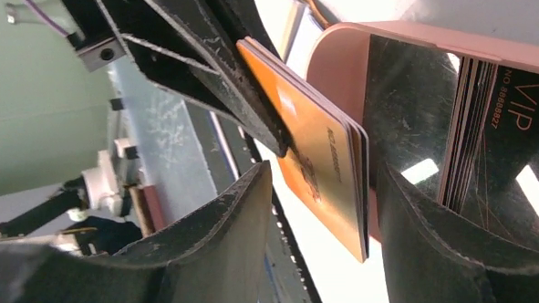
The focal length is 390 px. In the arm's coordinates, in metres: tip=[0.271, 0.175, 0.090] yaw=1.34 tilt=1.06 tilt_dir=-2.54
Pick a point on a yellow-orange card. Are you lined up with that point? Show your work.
Yellow-orange card: pixel (319, 169)
Where the gripper would land if lowered straight down: (432, 140)
Error right in the picture ~ 0.011 m (measured parallel to the ground, though from here the point appears left of the landing spot)
Error up in the picture ~ 0.006 m (measured parallel to the ground, though from here the point appears below the landing spot)
Picture right, in the arm's axes = (cos(yaw), sin(yaw)) = (cos(1.34), sin(1.34)) = (0.229, 0.973)
Picture up, in the arm's axes = (-sin(yaw), cos(yaw)) = (-0.973, 0.229)
Move = error right * picture right + error up * picture up = 0.011 * (0.229, 0.973) + 0.006 * (-0.973, 0.229) = (-0.003, 0.012) m
Target = tip + move = (0.271, 0.175) + (-0.003, 0.012) = (0.268, 0.187) m
Length of the move = sqrt((-0.003)**2 + 0.012**2) = 0.012 m
Lined up (within 0.02 m)? 0.012 < 0.02, so yes
